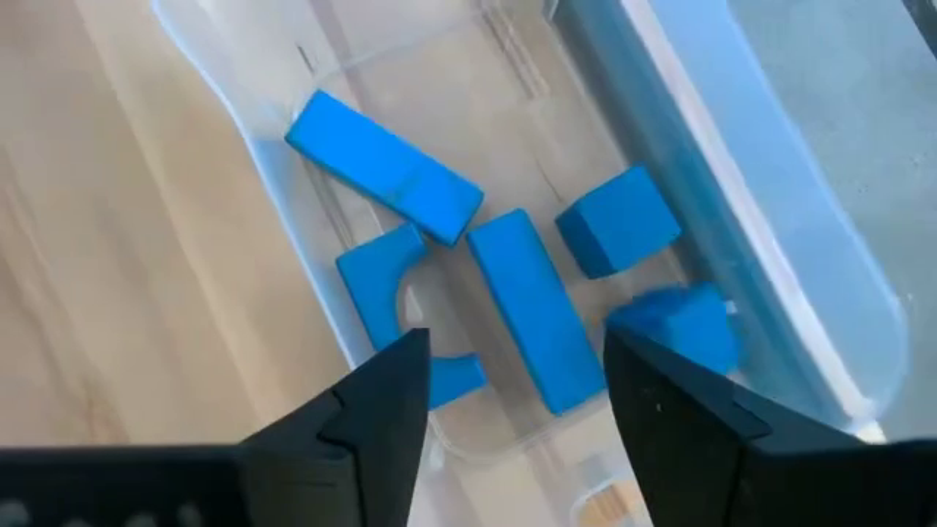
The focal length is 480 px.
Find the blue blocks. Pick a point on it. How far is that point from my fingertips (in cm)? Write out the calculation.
Where the fingertips would meet: at (523, 345), depth ~ 10.9 cm
Blue blocks: at (521, 306), depth ~ 17.8 cm
Ahead = object depth - fingertip depth = 17.8 - 10.9 = 6.9 cm
Right of the fingertips ~ 0.6 cm
Down from the fingertips ~ -0.3 cm
Total distance = sqrt(ahead**2 + right**2 + down**2) = sqrt(6.9**2 + 0.6**2 + (-0.3)**2) = 6.9 cm
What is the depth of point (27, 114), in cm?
19.0
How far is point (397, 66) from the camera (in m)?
0.205
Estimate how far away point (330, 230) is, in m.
0.195
